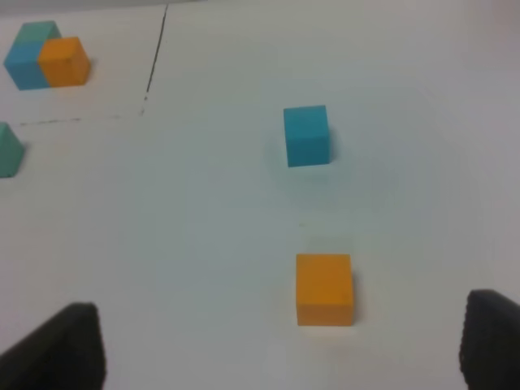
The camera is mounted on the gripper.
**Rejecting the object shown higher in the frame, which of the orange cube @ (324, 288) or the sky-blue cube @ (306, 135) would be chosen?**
the orange cube

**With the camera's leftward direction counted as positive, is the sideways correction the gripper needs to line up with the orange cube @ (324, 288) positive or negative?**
negative

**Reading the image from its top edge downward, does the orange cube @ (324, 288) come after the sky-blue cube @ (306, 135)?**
yes

